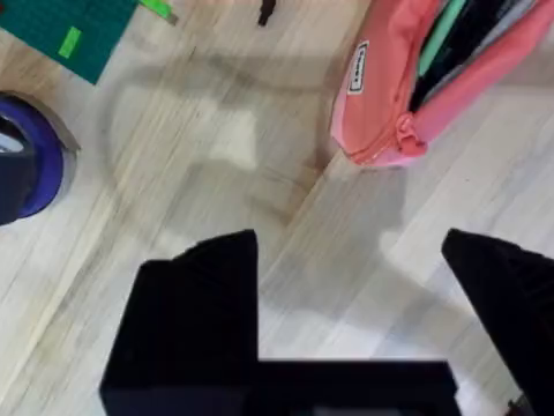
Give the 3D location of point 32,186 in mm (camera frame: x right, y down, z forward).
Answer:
(-175, -15, 294)

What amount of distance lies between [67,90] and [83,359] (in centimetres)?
24.8

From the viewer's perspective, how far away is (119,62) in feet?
1.123

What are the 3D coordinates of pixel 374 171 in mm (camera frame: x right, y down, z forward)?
(85, -32, 373)

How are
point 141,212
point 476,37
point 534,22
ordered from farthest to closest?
point 141,212, point 476,37, point 534,22

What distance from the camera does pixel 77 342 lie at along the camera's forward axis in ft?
1.274

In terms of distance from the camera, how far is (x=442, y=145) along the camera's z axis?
372 mm

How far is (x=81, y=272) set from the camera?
37.5 centimetres

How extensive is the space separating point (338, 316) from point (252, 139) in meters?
0.182

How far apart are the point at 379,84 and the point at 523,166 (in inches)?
6.94

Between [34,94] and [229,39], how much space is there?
17.0 cm

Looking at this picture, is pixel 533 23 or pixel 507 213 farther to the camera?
pixel 507 213

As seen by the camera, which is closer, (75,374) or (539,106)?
(539,106)

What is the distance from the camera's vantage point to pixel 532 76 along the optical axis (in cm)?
36.5

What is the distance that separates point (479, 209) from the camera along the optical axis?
15.16 inches

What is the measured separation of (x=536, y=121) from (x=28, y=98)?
0.432 meters

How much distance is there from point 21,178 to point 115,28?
0.146 meters

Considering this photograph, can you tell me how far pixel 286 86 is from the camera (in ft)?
1.162

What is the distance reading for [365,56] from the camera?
0.309 metres

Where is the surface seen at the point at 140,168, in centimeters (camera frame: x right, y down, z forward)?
(-11.9, -3.5, 36.0)

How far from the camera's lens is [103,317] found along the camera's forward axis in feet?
1.263

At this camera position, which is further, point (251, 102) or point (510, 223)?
point (510, 223)

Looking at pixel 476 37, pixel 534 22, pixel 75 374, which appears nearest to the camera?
pixel 534 22
